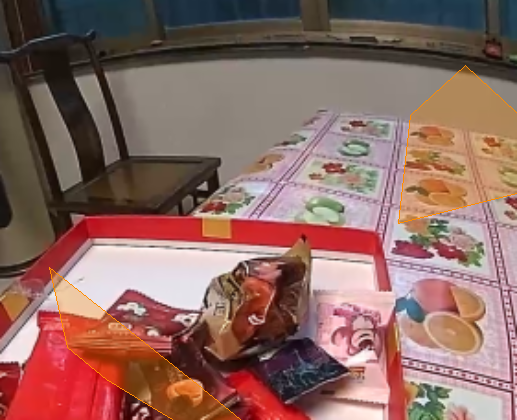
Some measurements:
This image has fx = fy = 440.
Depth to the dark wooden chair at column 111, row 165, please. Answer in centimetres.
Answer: 156.0 cm.
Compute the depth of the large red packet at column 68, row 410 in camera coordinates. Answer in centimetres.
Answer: 17.4 cm.
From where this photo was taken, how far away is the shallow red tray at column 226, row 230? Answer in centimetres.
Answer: 37.2 cm.
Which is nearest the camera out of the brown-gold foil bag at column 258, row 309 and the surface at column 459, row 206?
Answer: The brown-gold foil bag at column 258, row 309.
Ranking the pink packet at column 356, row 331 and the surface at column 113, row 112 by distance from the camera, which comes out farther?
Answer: The surface at column 113, row 112.
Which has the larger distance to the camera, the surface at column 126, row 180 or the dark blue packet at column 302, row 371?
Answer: The surface at column 126, row 180.
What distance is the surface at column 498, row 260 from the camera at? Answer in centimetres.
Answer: 37.9 cm.
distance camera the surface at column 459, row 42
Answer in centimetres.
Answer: 134.0 cm.
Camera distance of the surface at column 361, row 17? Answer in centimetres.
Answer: 145.8 cm.
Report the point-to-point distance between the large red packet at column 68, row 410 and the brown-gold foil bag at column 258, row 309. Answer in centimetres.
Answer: 10.8 cm.
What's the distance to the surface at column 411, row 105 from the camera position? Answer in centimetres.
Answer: 138.4 cm.
